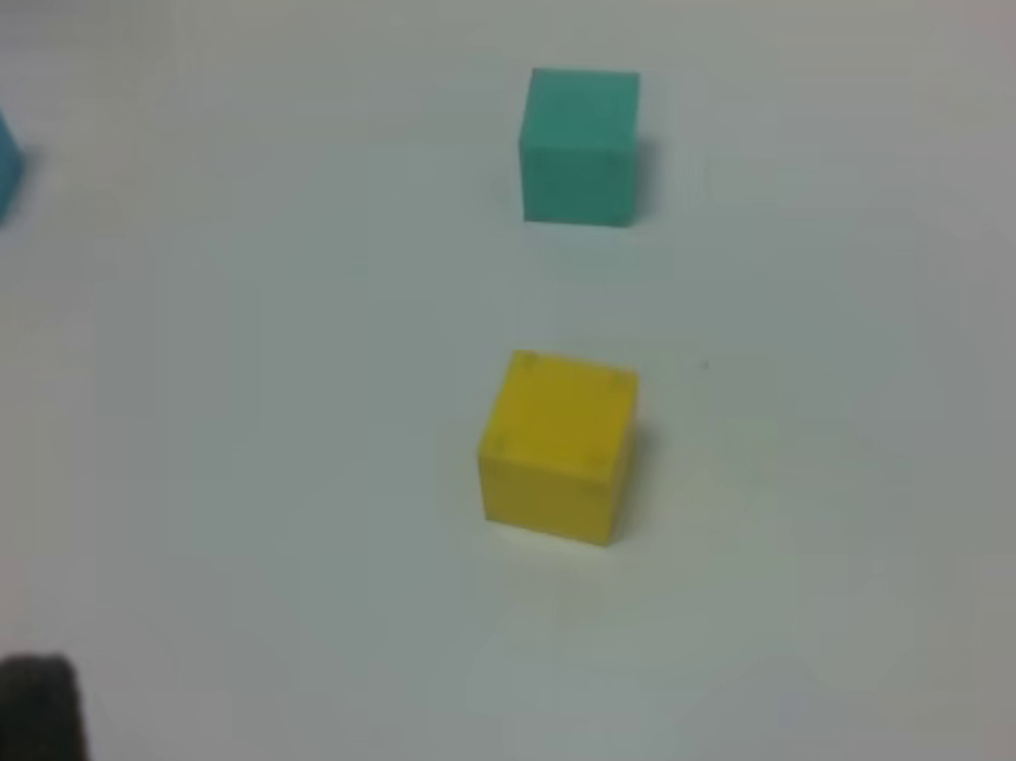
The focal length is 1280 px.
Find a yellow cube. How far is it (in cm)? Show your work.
Location: (554, 448)
Edges: (538, 529), (574, 360)
Size in the image = √((574 − 538)² + (529 − 360)²) = 173 px
Real size ≈ 5.4 cm
Distance from the camera = focal length × real size / size in the image = 1280 × 5.4 / 173 = 40.0 cm
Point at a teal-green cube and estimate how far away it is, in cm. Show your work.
Location: (578, 139)
Edges: (576, 222), (582, 71)
Size in the image = √((582 − 576)² + (222 − 71)²) = 151 px
Real size ≈ 5.5 cm
Distance from the camera = focal length × real size / size in the image = 1280 × 5.5 / 151 = 46.6 cm
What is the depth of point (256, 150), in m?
0.529
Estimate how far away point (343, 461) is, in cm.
43.0
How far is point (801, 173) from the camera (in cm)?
50.2
